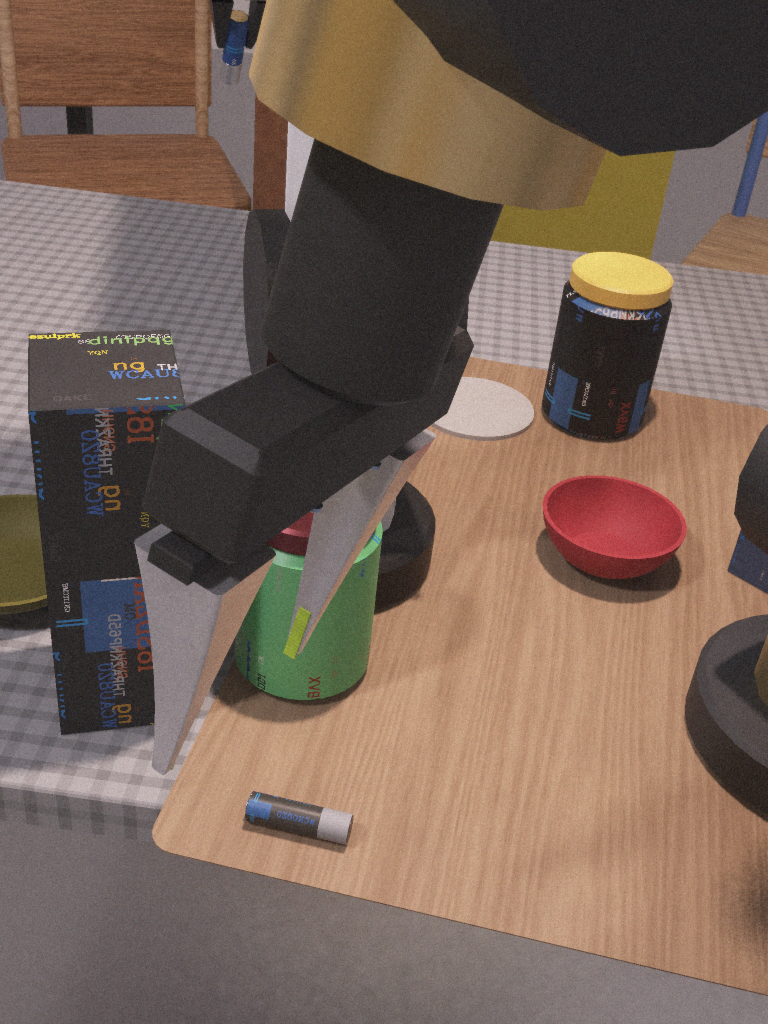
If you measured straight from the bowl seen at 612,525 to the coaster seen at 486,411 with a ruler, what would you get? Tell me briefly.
Roughly 16.6 centimetres.
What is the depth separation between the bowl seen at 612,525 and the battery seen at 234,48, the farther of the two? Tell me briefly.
24.4 centimetres.
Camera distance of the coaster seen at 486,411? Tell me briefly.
Around 89.3 centimetres.
